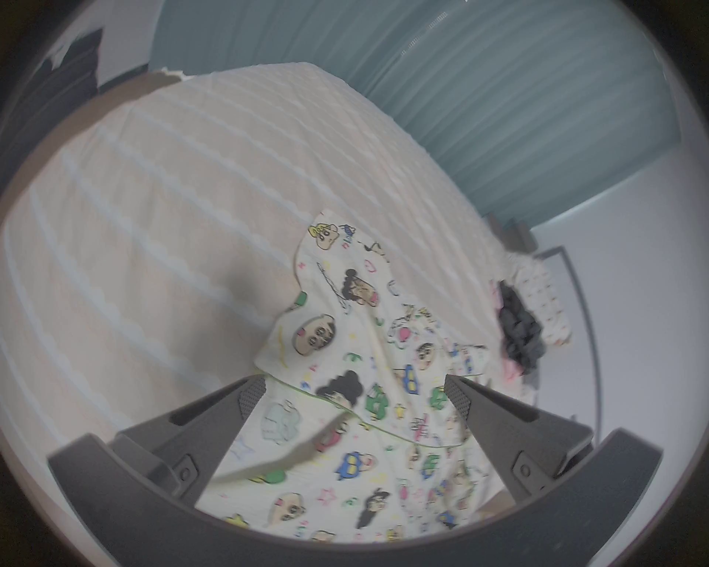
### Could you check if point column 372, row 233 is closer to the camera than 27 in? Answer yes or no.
Yes.

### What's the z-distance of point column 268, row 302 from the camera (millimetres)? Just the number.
190

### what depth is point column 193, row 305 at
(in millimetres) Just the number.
145

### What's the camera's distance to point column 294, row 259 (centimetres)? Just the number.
22.4

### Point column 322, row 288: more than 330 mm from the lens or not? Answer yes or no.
No.

